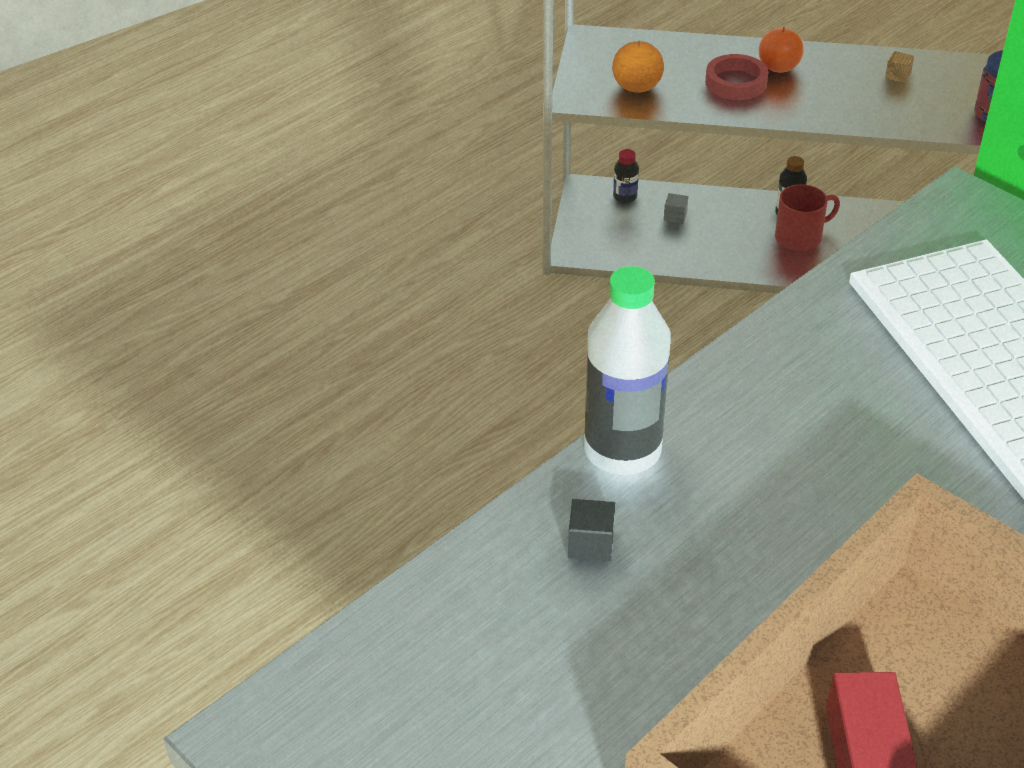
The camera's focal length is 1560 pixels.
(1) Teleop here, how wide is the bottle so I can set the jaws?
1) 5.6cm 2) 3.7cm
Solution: 1) 5.6cm
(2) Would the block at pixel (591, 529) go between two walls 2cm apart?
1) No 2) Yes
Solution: 1) No
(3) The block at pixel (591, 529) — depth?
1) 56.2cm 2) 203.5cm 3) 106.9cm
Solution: 3) 106.9cm
